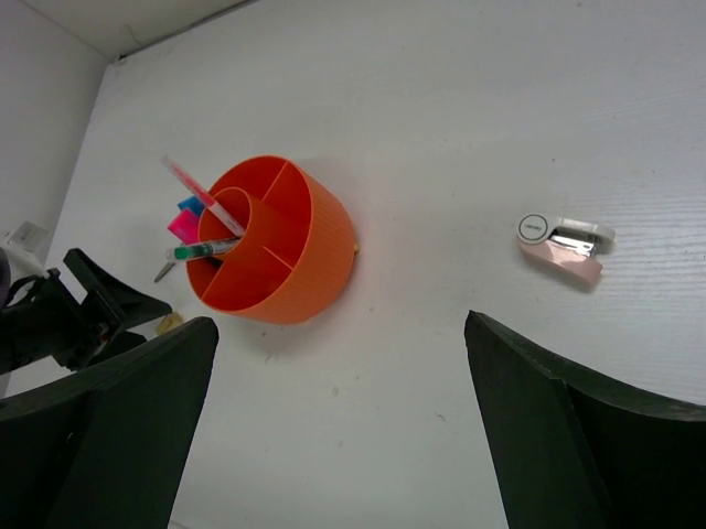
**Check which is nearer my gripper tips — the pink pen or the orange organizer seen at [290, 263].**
The orange organizer

